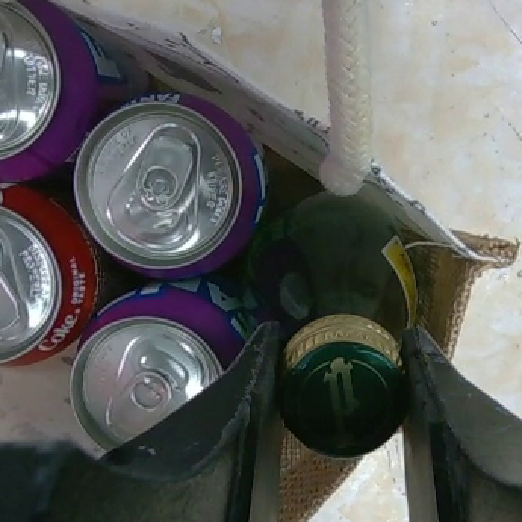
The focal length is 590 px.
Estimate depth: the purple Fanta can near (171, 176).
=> Around 19.1 centimeters.
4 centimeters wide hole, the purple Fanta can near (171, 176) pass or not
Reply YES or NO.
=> NO
